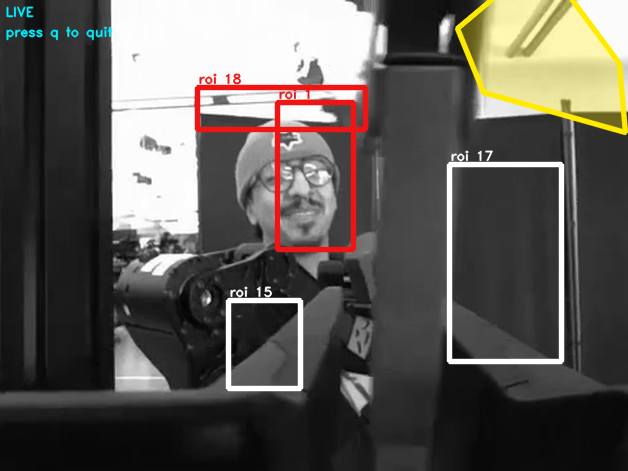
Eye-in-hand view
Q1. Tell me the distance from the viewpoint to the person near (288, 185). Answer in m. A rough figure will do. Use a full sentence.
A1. The z-distance from the camera to the person near (288, 185) is 0.8 m.

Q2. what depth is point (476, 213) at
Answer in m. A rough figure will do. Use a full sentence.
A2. Point (476, 213) has a depth from the camera of 1.9 m.

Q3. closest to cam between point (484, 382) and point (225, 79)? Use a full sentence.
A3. Measured from the camera, the closer of point (484, 382) and point (225, 79) is point (484, 382).

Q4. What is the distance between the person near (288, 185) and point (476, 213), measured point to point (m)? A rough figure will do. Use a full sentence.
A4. From the person near (288, 185) to point (476, 213) it is 1.4 m.

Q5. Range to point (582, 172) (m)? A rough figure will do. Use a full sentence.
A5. Judging by eye, point (582, 172) is 1.9 m from the camera.

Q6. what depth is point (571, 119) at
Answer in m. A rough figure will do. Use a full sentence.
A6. The distance between the lens and point (571, 119) is 1.9 m.

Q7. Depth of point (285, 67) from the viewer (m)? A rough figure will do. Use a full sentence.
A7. The depth of point (285, 67) is 3.5 m.

